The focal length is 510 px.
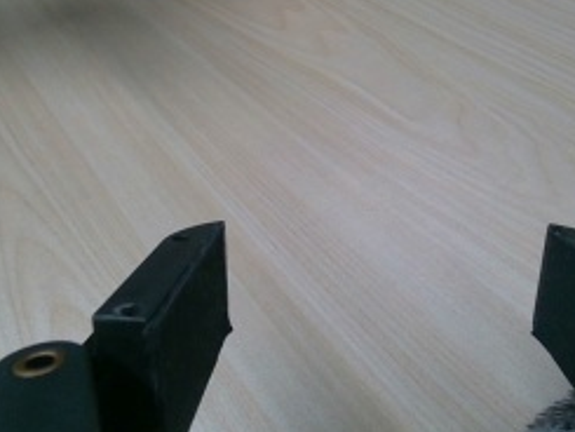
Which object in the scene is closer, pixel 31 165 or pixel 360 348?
pixel 360 348

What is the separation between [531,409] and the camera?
0.447 ft

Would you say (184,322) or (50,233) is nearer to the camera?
(184,322)

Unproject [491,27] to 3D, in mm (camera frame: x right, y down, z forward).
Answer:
(109, -101, 263)

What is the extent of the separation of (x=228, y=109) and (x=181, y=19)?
0.343 ft

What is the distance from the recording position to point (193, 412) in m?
0.082

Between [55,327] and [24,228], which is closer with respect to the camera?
[55,327]

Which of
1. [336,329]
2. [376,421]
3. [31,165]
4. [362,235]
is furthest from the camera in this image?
[31,165]

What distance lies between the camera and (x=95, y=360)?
6.9cm

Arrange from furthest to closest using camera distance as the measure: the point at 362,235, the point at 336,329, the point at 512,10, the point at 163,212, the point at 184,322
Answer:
1. the point at 512,10
2. the point at 163,212
3. the point at 362,235
4. the point at 336,329
5. the point at 184,322

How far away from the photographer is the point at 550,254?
92mm

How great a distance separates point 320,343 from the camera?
0.161 m

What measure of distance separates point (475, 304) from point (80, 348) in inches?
4.98

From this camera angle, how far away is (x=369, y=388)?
14.9 cm

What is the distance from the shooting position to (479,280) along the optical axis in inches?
6.50

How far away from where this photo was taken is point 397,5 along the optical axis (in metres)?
0.291

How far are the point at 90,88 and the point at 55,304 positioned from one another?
138 mm

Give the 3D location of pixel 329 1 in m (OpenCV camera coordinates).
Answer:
(0.026, -0.130, 0.308)

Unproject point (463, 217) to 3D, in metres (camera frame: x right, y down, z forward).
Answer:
(0.065, 0.000, 0.184)

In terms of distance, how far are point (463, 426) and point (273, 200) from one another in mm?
108

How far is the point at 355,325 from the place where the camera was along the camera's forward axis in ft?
0.534

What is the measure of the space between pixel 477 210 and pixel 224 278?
0.391 feet

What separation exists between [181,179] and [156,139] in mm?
33
